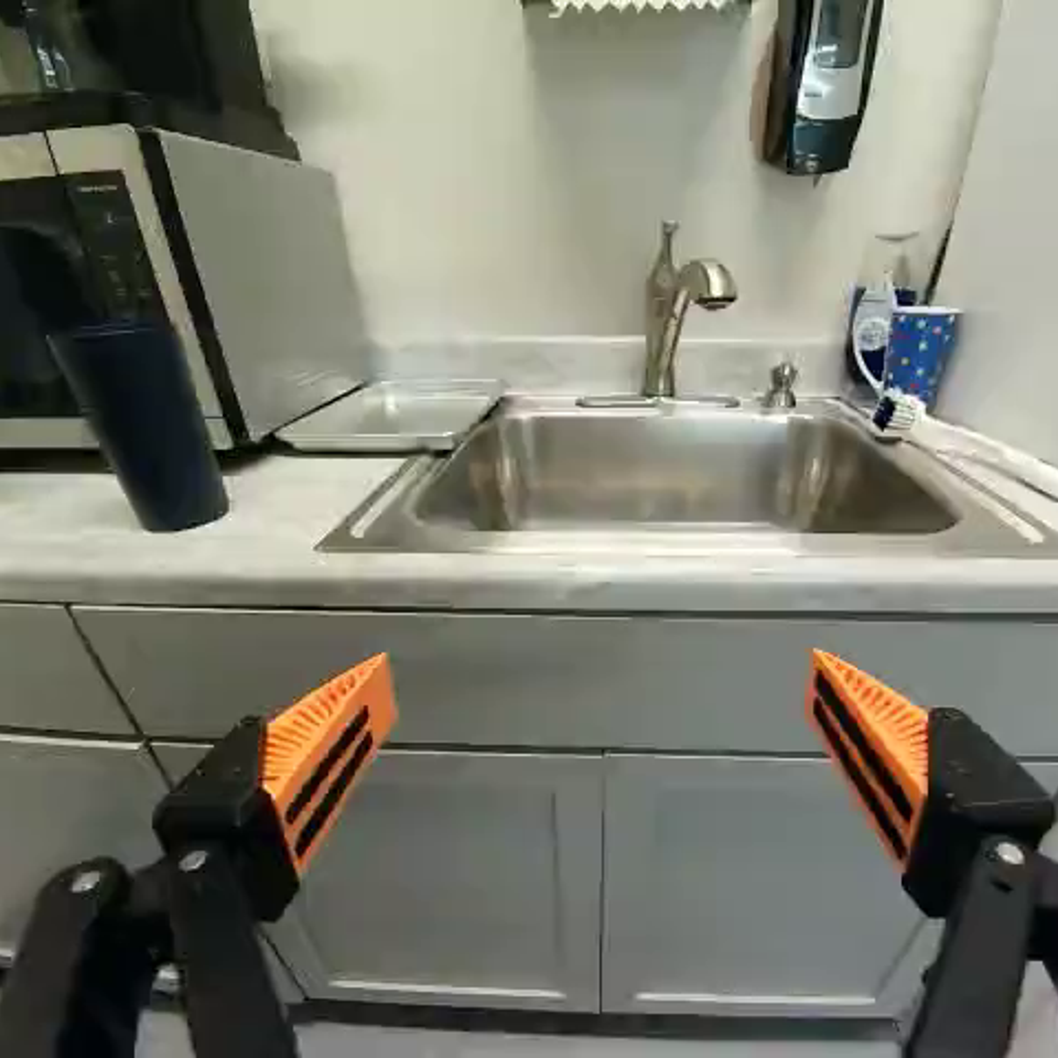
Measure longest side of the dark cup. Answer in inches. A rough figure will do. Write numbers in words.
seven inches
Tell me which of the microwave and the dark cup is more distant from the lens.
the microwave
